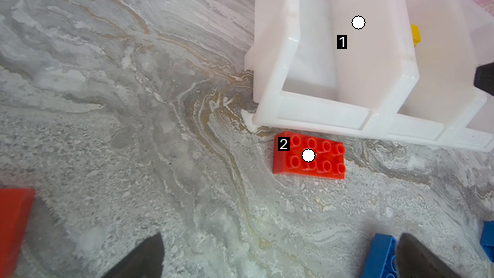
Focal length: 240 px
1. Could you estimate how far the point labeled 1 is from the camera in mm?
250 mm.
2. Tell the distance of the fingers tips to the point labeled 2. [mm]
116 mm.
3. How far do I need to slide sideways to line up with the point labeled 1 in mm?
85 mm right.
